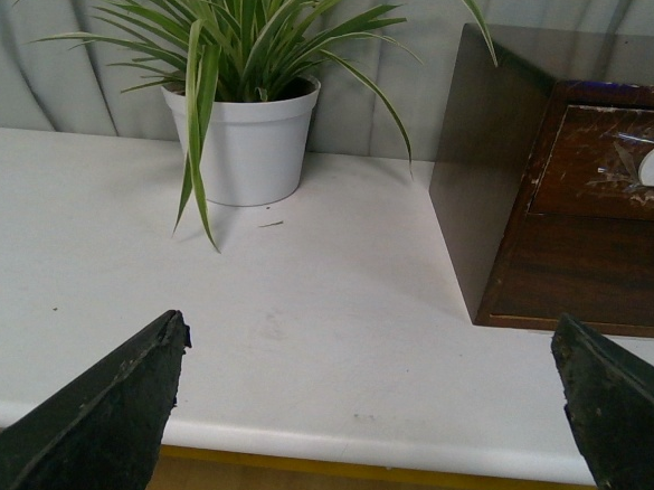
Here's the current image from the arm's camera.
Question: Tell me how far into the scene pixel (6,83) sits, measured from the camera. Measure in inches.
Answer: 27.0 inches.

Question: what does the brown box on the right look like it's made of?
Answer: it looks like it's made of dark, varnished wood.

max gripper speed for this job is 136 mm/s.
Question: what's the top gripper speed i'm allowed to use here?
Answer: 136 mm/s

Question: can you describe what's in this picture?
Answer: a leafy green plant in a white pot and a worn dark brown box sit on a white surface in front of a pale curtain, with two dark gripper fingers at the lower edges.

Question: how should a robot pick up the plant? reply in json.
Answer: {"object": "potted plant", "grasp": "hold the pot, not the leaves", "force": "gentle but firm", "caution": "keep it upright so nothing spills"}

